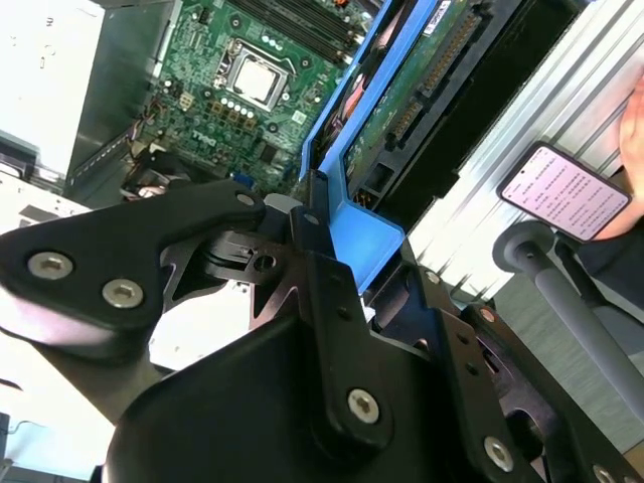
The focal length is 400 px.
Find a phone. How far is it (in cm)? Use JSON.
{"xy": [548, 185], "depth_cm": 47.5}
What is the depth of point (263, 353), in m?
0.073
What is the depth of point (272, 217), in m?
0.116
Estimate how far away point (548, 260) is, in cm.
49.2
